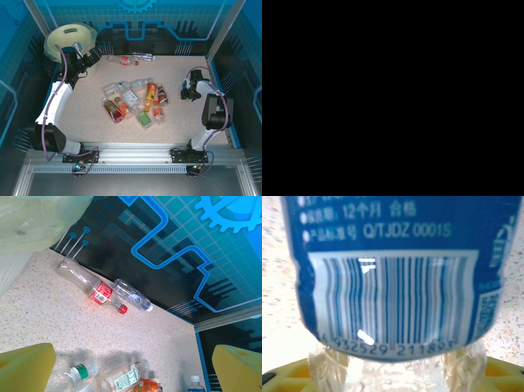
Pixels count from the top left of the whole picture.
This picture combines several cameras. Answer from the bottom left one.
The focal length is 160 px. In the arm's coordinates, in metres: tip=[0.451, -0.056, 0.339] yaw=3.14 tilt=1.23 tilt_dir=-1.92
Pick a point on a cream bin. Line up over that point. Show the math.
Cream bin: pixel (33, 220)
Going straight down, the gripper lands at: (9, 387)
Error right in the picture ≈ -0.077 m (as if seen from straight overhead; perspective puts the point's pixel right of the landing spot)
Error up in the picture ≈ 0.092 m
Picture right, in the arm's axes = (cos(yaw), sin(yaw)) = (cos(3.14), sin(3.14)) = (-1.000, 0.002)
Picture up, in the arm's axes = (-sin(yaw), cos(yaw)) = (-0.002, -1.000)
Move = error right × picture right + error up × picture up = -0.077 × (-1.000, 0.002) + 0.092 × (-0.002, -1.000) = (0.077, -0.092) m
Goal = tip + move = (0.451, -0.056) + (0.077, -0.092) = (0.528, -0.148) m
Length of the move = √(0.077² + (-0.092)²) = 0.120 m
Lined up before moving (within 0.02 m)? 0.120 ≥ 0.02, so no
